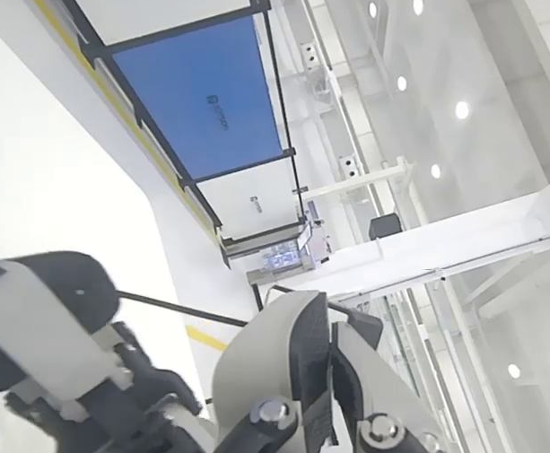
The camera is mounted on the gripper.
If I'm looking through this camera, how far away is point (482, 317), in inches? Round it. 170 in
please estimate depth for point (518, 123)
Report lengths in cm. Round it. 348 cm
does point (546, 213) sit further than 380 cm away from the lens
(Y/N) N
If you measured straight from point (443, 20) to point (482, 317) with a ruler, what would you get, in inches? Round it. 123 in
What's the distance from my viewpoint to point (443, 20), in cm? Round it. 418 cm
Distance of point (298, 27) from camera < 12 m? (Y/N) Y
